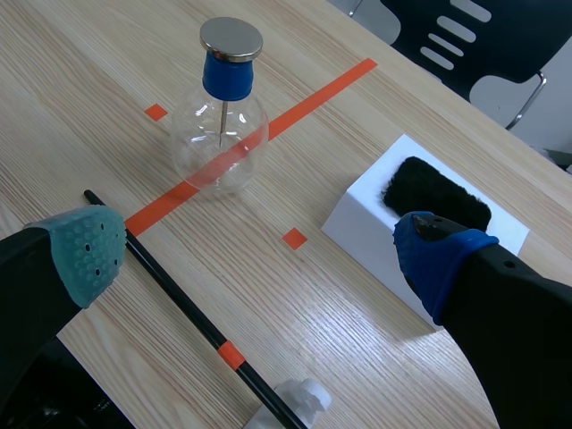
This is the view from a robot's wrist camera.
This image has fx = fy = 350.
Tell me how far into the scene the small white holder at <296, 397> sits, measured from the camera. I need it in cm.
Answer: about 26.4 cm
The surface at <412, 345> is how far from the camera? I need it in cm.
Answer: about 33.7 cm
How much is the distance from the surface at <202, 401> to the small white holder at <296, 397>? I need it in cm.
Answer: about 7.5 cm
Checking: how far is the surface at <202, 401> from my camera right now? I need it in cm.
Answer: about 27.4 cm
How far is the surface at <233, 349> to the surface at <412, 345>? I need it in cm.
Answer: about 17.6 cm
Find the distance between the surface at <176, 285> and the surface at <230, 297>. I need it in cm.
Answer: about 4.9 cm
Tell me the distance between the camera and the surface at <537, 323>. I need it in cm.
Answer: about 7.1 cm
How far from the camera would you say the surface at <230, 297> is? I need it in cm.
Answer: about 31.8 cm
